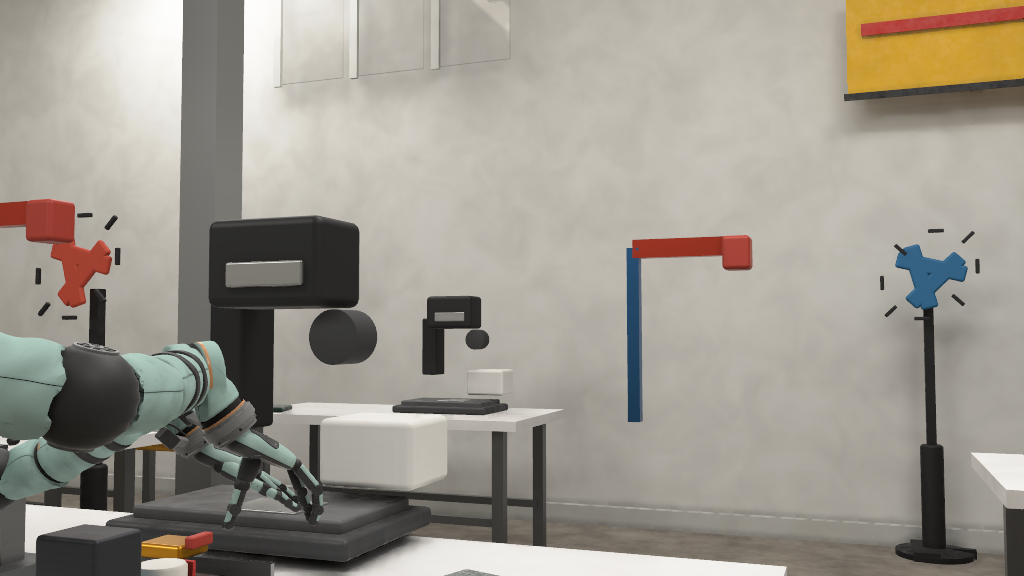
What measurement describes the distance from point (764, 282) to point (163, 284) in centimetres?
461.6

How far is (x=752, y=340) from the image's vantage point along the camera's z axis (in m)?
5.73

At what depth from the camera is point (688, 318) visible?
19.284 ft

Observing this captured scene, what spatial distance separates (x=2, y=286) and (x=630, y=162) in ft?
18.17

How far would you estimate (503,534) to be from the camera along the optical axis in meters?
4.60

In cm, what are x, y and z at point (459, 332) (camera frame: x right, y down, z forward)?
(-36.4, 30.9, 642.7)

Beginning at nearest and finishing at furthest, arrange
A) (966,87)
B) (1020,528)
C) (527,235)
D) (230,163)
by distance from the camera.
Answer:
(1020,528)
(966,87)
(230,163)
(527,235)

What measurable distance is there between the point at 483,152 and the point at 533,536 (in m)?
2.66

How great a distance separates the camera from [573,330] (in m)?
6.14

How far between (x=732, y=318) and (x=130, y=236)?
4809mm

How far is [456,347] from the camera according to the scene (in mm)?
6430

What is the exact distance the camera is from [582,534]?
569.0cm

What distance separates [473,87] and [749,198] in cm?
206.6

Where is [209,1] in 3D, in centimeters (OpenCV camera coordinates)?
(-184.2, -174.5, 564.1)

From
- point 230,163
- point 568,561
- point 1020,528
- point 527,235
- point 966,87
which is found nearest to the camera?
point 568,561

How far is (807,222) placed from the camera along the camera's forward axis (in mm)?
5652

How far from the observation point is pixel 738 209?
5.80m

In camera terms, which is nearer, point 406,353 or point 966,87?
point 966,87

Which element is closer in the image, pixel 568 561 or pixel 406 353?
pixel 568 561

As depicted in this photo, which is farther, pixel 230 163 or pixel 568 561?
pixel 230 163

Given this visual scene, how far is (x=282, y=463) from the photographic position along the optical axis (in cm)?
112.0

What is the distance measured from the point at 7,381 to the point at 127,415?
9.8cm

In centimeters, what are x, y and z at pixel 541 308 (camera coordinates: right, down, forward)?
(19.8, 13.8, 622.6)
